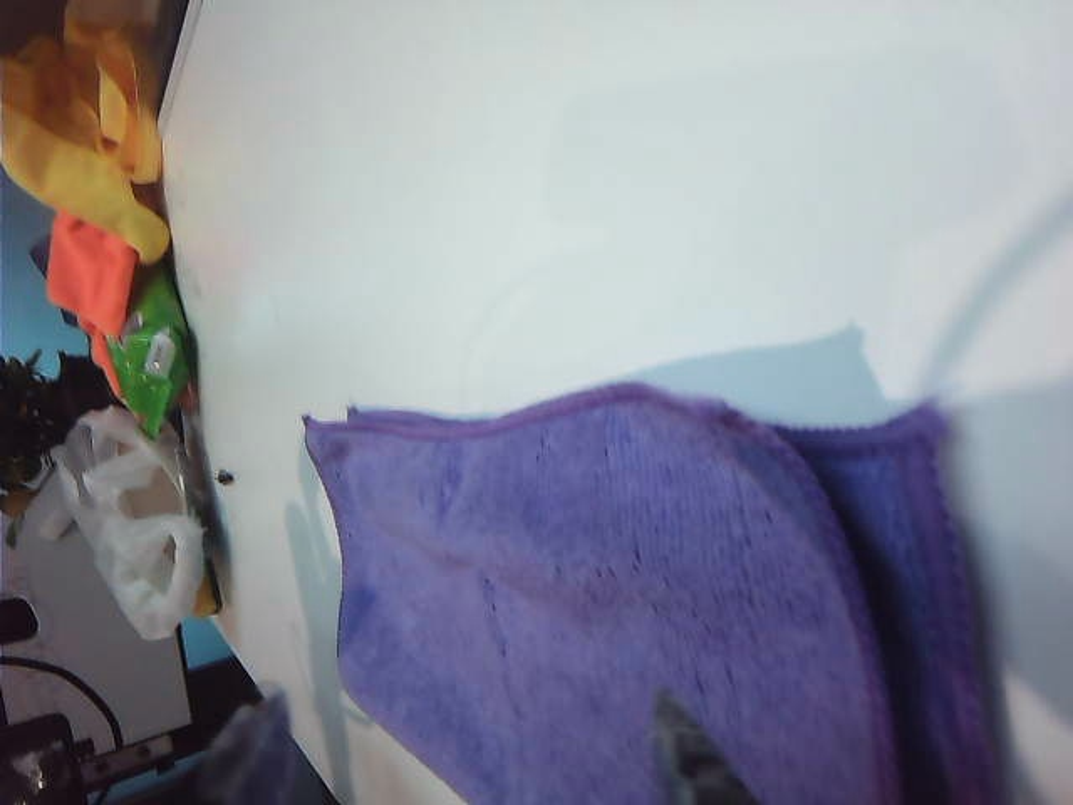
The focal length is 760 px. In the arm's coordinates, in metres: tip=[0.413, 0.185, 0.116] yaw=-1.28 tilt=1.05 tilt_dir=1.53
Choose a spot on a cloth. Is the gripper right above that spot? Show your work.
Cloth: at (572, 557)
Where the gripper would land: (844, 571)
Offset right in the picture: about -0.073 m
Offset up in the picture: about -0.028 m
Picture right, in the arm's axes = (cos(yaw), sin(yaw)) = (cos(-1.28), sin(-1.28)) = (0.287, -0.958)
Picture up, in the arm's axes = (-sin(yaw), cos(yaw)) = (0.958, 0.287)
Move = offset right * picture right + offset up * picture up = -0.073 * (0.287, -0.958) + (-0.028) * (0.958, 0.287) = (-0.048, 0.062) m
Goal = tip + move = (0.413, 0.185) + (-0.048, 0.062) = (0.365, 0.247) m
Length of the move = sqrt((-0.048)^2 + 0.062^2) = 0.078 m
Lined up (within 0.02 m)? 0.078 >= 0.02, so no
